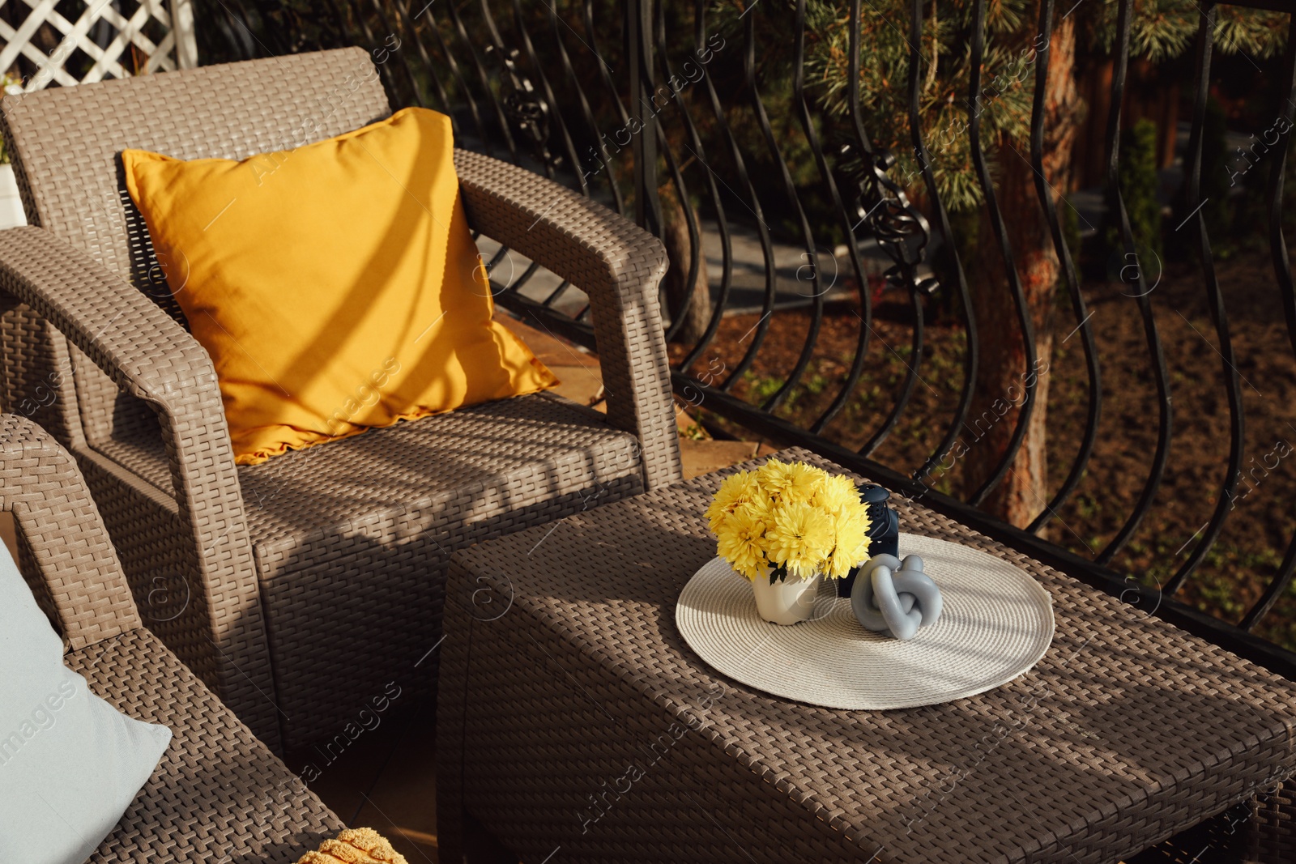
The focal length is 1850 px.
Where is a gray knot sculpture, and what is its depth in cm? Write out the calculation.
Position in the image: (894, 596)
Endpoints: (855, 582), (940, 613)
Apparent size = sqrt((940 - 855)^2 + (613 - 582)^2) = 90 px
True size: about 8.8 cm
Distance = focal length * true size / apparent size = 1850 * 8.8 / 90 = 180.9 cm
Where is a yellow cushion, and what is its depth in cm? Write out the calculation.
Position in the image: (332, 283)
Endpoints: (126, 177), (542, 388)
Apparent size = sqrt((542 - 126)^2 + (388 - 177)^2) = 466 px
True size: about 59.0 cm
Distance = focal length * true size / apparent size = 1850 * 59.0 / 466 = 234.2 cm
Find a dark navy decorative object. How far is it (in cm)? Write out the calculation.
Position in the image: (875, 530)
Endpoints: (848, 596), (885, 488)
Apparent size = sqrt((885 - 848)^2 + (596 - 488)^2) = 114 px
True size: about 11.7 cm
Distance = focal length * true size / apparent size = 1850 * 11.7 / 114 = 189.9 cm
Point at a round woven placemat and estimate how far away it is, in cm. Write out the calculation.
Position in the image: (865, 658)
Endpoints: (688, 643), (1051, 627)
Apparent size = sqrt((1051 - 688)^2 + (643 - 627)^2) = 363 px
True size: about 35.5 cm
Distance = focal length * true size / apparent size = 1850 * 35.5 / 363 = 180.9 cm
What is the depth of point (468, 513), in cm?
219.0
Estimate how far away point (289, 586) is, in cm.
209.5
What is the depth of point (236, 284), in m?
2.295
